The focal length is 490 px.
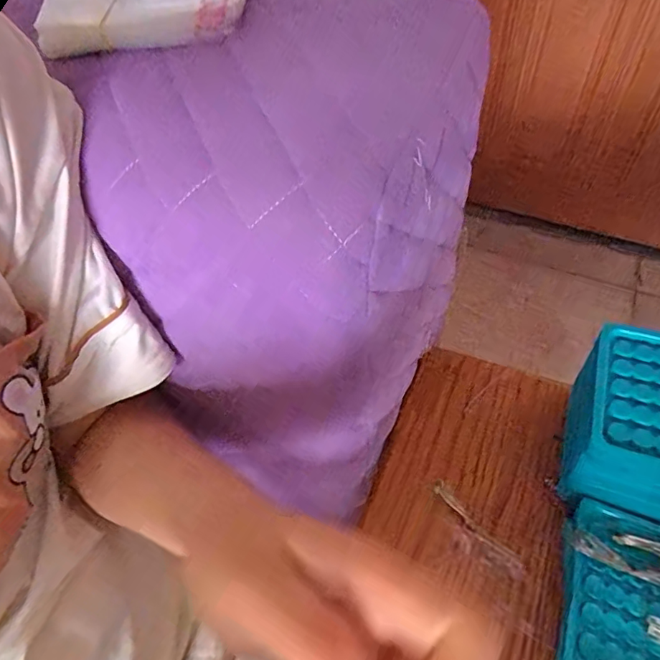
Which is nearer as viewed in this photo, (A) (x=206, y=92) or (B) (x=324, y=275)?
(B) (x=324, y=275)

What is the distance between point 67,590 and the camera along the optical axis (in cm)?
29.0

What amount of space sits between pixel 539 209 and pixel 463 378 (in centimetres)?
91.5

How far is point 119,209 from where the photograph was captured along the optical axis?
24.7cm

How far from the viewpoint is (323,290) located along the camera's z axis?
213 mm

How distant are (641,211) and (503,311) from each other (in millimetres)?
381

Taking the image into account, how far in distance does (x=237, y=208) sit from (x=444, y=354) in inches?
10.48

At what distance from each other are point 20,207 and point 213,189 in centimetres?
8.8

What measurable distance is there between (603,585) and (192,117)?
0.340 metres

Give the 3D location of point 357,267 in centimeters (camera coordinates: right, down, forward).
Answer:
(1.2, -2.7, 21.0)

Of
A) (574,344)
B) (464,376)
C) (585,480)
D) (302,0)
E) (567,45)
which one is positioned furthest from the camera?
(574,344)

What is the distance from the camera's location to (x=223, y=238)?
22.4cm

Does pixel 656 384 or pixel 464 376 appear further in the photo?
pixel 464 376

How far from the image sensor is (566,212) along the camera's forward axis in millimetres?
1153

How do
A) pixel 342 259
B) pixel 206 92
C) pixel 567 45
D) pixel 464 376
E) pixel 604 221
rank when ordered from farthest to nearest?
pixel 604 221 → pixel 567 45 → pixel 464 376 → pixel 206 92 → pixel 342 259

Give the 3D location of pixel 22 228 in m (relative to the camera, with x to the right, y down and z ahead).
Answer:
(-0.142, -0.047, 0.228)

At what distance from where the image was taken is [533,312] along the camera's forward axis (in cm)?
107.7

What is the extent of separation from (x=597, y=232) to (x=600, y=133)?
32.8cm

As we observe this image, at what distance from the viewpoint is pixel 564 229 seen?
1178 millimetres

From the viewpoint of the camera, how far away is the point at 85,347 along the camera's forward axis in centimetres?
27.5

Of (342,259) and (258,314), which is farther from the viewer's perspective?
(258,314)

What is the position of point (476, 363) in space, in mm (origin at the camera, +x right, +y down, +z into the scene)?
(125, 28, 418)

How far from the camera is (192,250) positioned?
238 mm
